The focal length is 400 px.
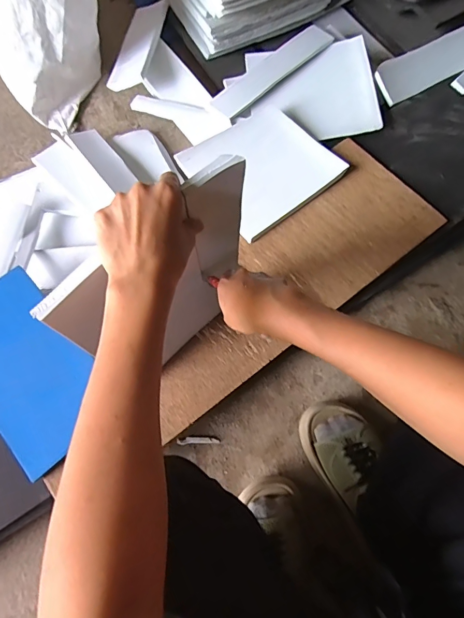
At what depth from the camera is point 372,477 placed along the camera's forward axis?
509 millimetres

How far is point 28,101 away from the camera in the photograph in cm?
77.1

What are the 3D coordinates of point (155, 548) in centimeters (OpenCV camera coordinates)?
(-4.3, 13.5, 22.5)

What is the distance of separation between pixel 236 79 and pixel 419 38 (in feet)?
1.240

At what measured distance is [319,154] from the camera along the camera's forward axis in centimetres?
64.3

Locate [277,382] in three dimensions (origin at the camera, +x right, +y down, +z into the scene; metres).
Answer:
(0.073, 0.119, 0.641)

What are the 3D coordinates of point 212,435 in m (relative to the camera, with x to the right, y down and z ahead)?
(-0.031, 0.199, 0.625)

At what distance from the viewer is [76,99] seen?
81.1 cm

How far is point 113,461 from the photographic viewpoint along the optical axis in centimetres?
22.2

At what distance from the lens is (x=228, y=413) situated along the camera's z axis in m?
0.634

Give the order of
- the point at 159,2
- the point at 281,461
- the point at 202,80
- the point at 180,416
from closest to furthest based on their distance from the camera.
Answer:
the point at 180,416 → the point at 281,461 → the point at 202,80 → the point at 159,2

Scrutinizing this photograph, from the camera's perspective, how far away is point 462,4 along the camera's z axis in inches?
31.44

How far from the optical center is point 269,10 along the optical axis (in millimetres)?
781

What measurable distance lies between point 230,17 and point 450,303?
0.661 meters

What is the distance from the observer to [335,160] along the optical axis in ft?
2.104

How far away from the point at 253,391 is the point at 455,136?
1.834 feet

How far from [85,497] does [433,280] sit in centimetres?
66.3

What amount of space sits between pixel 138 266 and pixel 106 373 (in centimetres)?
8.2

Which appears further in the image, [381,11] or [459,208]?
[381,11]

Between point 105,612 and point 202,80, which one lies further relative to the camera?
point 202,80

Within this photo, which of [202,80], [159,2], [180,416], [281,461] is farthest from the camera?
[159,2]

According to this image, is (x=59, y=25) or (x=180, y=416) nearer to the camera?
(x=180, y=416)

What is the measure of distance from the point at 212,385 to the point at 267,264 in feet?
0.669
